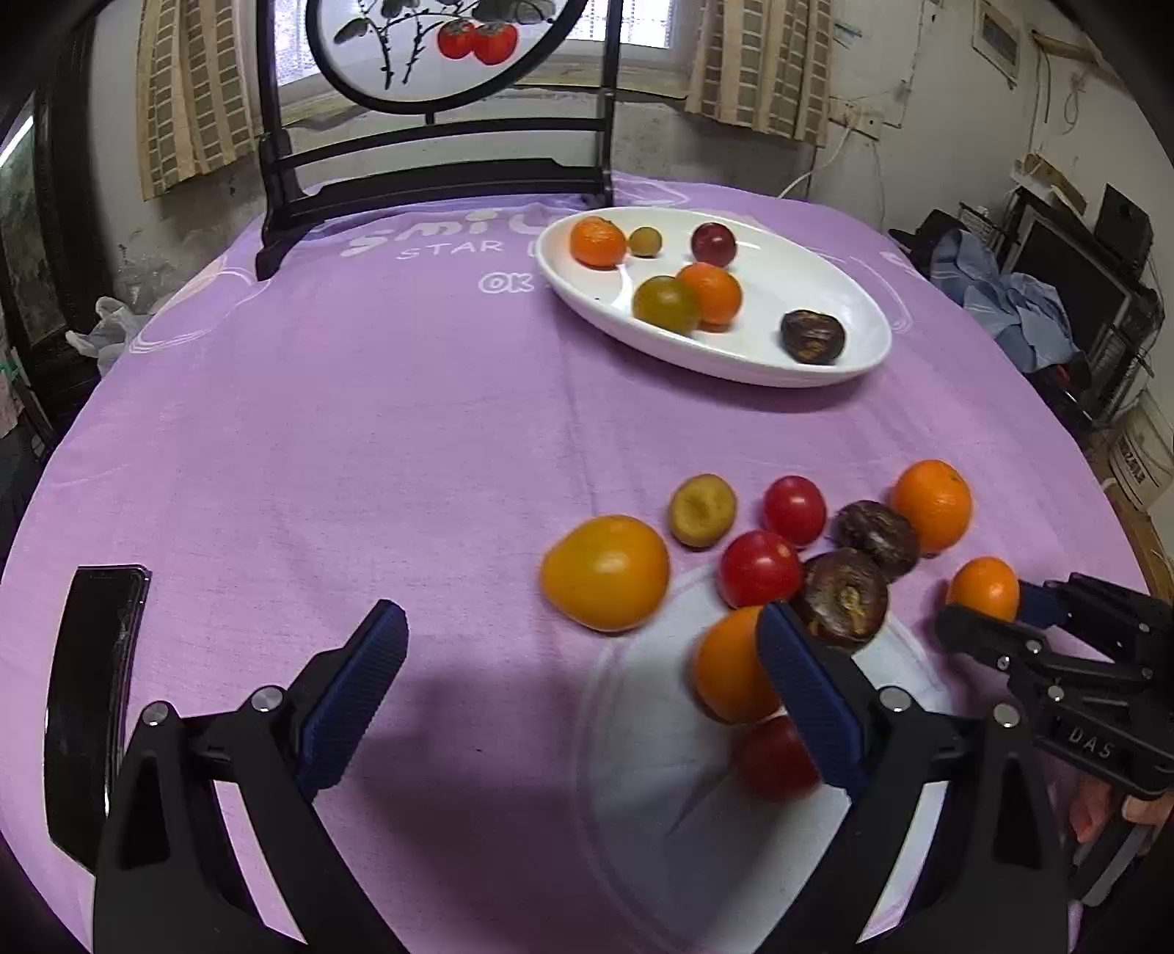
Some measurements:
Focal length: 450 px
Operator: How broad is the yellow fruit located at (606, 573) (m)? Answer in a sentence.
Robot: The physical width of the yellow fruit located at (606, 573) comes out to 0.038 metres.
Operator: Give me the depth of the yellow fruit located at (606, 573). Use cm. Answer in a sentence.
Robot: The depth of the yellow fruit located at (606, 573) is 13.0 centimetres.
